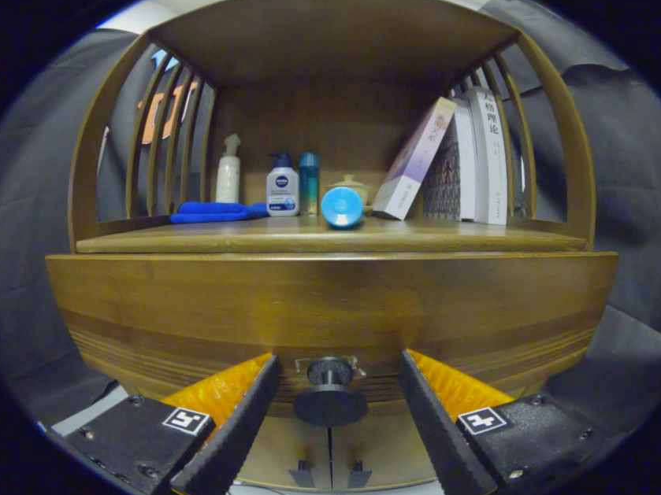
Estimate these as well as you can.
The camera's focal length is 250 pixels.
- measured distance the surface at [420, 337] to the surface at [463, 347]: 3.6 cm
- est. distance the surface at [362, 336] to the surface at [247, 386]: 7.0 cm
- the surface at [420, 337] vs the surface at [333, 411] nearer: the surface at [333, 411]
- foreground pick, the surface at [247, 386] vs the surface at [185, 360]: the surface at [247, 386]
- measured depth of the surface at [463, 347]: 13.5 cm
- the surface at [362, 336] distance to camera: 13.2 cm
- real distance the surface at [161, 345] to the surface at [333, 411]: 12.7 cm
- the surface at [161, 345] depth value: 13.6 cm
